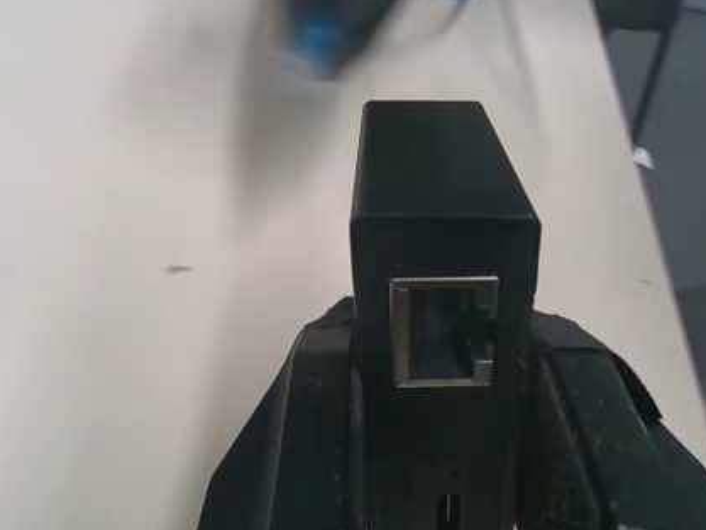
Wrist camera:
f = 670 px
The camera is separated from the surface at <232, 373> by 189mm.
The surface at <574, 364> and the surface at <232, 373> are 131mm apart.
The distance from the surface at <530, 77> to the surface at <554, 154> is 56mm.
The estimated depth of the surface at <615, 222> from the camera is 259mm.
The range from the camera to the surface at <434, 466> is 80mm.
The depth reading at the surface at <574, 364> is 73mm.
